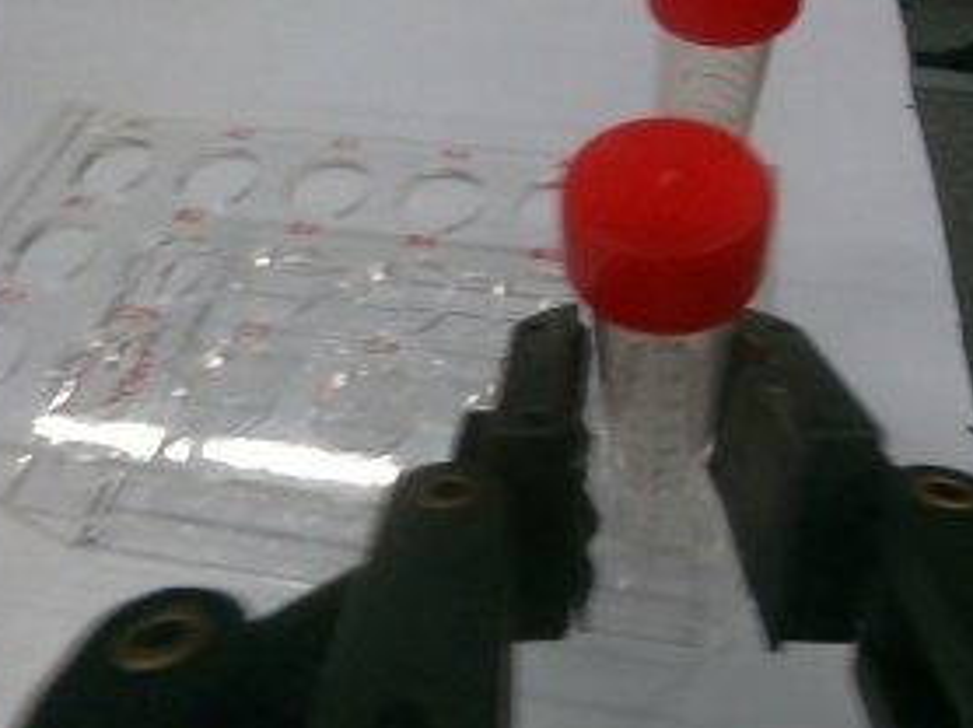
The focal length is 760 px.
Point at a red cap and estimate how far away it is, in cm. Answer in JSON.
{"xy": [666, 190], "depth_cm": 6.4}
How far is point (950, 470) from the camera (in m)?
0.074
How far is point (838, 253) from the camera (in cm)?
22.9
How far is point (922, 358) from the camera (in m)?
0.206
